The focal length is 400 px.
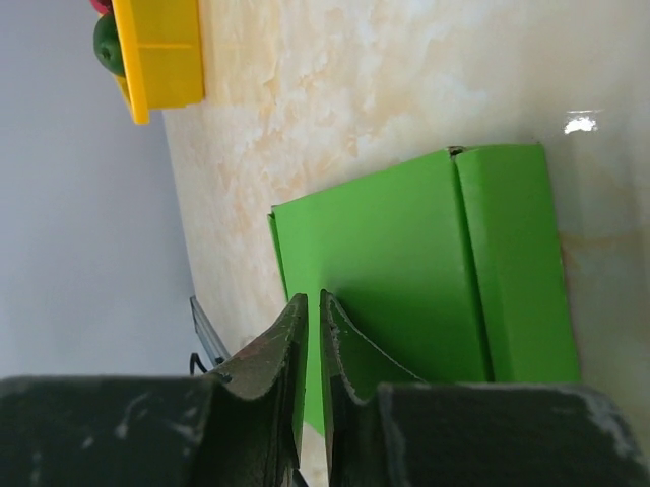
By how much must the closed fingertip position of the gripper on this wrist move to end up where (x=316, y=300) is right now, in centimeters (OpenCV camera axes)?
(0.0, 0.1, 1.1)

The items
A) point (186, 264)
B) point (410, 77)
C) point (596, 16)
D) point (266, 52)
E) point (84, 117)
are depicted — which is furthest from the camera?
point (186, 264)

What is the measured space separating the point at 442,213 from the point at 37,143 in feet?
2.244

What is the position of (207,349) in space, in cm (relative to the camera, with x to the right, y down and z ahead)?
(-19.5, 17.1, 66.1)

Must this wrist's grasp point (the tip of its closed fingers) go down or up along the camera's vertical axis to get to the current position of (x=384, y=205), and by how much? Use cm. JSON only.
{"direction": "up", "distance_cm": 3.1}

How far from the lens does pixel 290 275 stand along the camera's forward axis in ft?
0.593

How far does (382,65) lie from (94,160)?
62.3 cm

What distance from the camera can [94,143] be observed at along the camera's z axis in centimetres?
61.7

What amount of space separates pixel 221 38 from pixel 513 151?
0.867 feet

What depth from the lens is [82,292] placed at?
26.08 inches

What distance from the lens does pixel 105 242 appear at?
0.660 metres

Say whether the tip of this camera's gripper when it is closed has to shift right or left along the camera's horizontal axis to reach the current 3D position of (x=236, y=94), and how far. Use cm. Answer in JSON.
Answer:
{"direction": "left", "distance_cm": 5.9}

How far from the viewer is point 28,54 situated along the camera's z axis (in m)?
0.552

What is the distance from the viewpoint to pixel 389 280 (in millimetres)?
111

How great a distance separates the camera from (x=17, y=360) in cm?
64.2

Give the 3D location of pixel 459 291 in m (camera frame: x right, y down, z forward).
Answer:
(0.030, 0.010, 0.087)

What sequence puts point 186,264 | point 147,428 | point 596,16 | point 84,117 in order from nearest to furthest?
point 147,428 < point 596,16 < point 84,117 < point 186,264

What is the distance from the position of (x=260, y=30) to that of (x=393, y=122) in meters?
0.129

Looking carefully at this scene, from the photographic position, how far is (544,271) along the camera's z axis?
86 millimetres

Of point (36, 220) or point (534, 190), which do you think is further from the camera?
point (36, 220)

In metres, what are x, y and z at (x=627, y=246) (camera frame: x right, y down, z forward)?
(0.062, 0.000, 0.081)

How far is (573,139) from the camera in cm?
8.6

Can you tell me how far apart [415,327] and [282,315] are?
39 millimetres

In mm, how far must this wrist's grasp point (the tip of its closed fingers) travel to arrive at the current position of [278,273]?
133

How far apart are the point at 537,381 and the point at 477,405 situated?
62 mm

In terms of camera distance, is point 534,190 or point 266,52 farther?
point 266,52

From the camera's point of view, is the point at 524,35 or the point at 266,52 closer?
the point at 524,35
